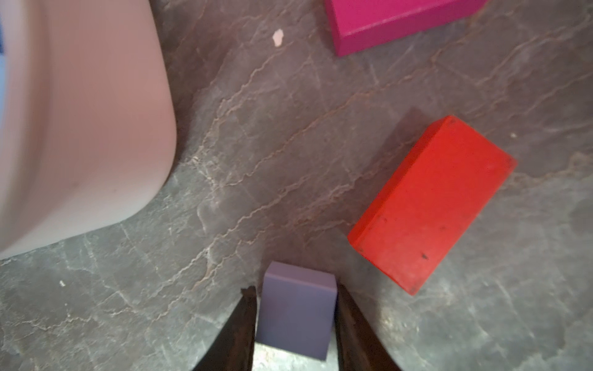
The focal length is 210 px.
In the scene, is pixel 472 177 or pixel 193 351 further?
pixel 193 351

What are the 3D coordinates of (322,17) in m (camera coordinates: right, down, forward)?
(0.014, -0.072, 0.098)

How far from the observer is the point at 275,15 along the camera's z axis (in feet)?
0.33

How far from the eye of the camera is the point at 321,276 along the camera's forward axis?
0.09m

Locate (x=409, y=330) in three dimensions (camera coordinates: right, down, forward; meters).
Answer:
(0.052, 0.062, 0.092)

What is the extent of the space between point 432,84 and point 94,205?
13.7 cm

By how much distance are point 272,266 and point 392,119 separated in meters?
0.08

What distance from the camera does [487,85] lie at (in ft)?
0.29

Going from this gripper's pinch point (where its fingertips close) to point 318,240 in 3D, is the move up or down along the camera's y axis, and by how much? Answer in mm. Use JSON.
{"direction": "up", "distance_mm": 25}

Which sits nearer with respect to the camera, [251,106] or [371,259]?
[371,259]

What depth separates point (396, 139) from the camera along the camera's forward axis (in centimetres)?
9.4

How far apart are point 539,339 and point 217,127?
0.545ft

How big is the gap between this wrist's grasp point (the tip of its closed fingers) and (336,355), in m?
0.03

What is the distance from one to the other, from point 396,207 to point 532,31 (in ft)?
0.30

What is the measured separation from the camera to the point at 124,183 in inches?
2.93

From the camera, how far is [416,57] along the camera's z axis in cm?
9.3

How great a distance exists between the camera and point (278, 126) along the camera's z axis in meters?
0.10

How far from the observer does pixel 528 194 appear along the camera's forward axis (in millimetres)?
88

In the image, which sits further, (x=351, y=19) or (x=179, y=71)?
(x=179, y=71)

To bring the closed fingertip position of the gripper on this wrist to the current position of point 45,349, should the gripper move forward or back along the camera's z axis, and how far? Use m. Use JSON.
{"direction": "forward", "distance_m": 0.022}

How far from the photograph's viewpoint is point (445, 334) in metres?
0.09

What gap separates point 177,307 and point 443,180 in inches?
5.29

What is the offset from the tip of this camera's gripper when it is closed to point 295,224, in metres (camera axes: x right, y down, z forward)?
(0.001, -0.032, 0.005)

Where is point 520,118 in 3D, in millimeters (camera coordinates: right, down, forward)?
(97, -25, 88)

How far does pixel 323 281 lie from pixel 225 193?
0.197ft
